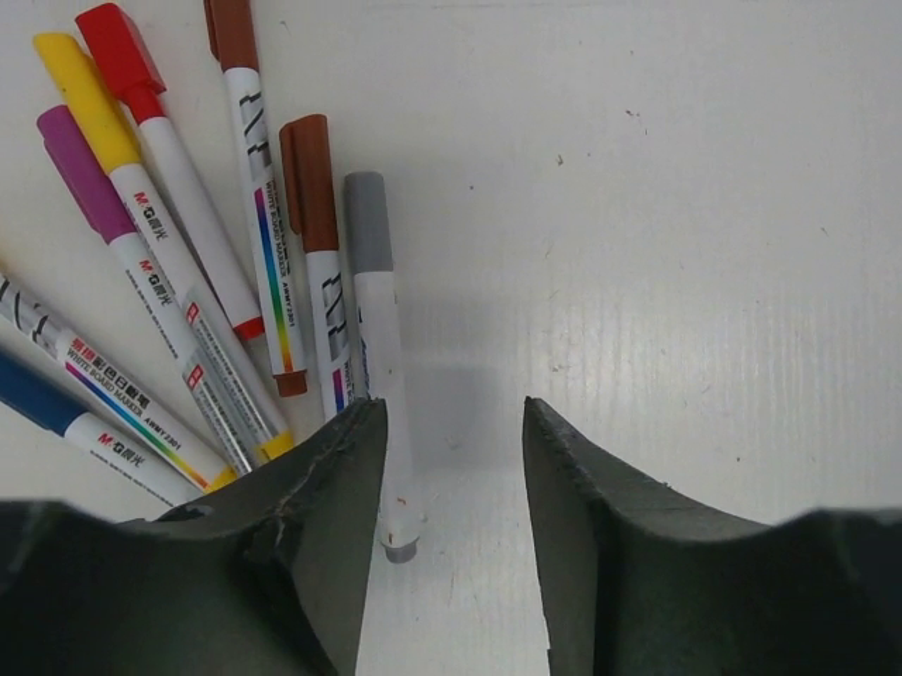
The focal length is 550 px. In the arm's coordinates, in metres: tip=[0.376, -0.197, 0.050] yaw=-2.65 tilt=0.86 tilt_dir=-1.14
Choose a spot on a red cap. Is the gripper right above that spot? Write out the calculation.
Red cap: pixel (114, 41)
Going straight down, the gripper lands at: (446, 396)
Error right in the image ≈ -0.098 m
Error up in the image ≈ 0.106 m
Image right, in the arm's axes = (cos(yaw), sin(yaw)) = (cos(-2.65), sin(-2.65)) = (-0.882, -0.472)
Image up, in the arm's axes = (-sin(yaw), cos(yaw)) = (0.472, -0.882)
Move = error right × image right + error up × image up = -0.098 × (-0.882, -0.472) + 0.106 × (0.472, -0.882) = (0.136, -0.047) m
New position = tip + move = (0.376, -0.197) + (0.136, -0.047) = (0.512, -0.244) m
Distance to move = √(0.136² + (-0.047)²) = 0.144 m
Lined up (within 0.02 m)? 0.144 ≥ 0.02, so no
